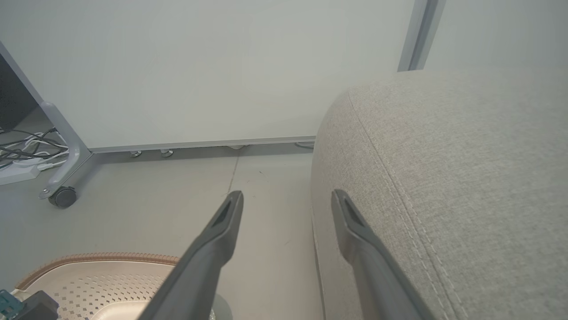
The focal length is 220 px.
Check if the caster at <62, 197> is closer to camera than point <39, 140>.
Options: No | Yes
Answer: Yes
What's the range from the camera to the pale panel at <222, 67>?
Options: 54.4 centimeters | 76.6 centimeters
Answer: 54.4 centimeters
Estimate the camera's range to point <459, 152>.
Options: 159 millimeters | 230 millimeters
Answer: 159 millimeters
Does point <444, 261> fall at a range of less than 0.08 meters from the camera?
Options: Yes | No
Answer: No
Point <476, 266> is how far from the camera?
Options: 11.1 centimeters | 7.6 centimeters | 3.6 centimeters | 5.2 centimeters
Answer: 11.1 centimeters
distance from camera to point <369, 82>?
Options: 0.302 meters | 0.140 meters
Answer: 0.302 meters
